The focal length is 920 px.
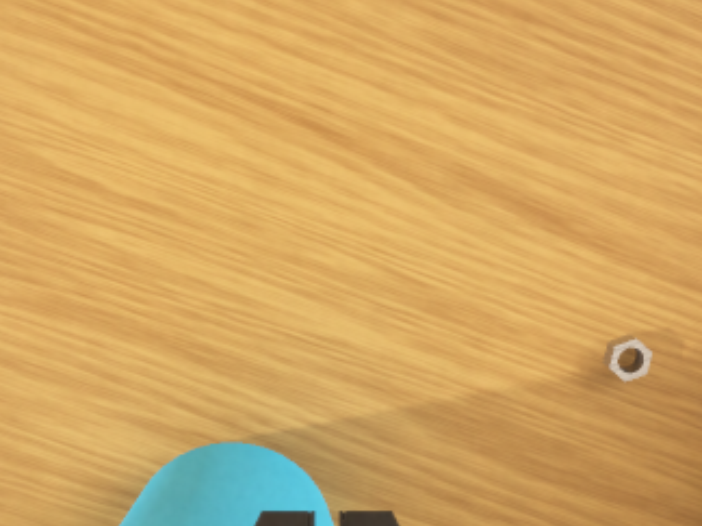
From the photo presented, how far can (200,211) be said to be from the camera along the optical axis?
21.8 centimetres

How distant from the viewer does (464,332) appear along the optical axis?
22.7cm

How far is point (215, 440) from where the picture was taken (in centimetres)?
22.7

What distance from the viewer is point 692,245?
0.745ft

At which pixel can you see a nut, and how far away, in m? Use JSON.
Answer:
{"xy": [635, 364], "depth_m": 0.229}

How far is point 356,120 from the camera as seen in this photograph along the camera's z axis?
0.710 feet

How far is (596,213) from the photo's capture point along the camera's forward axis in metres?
0.22
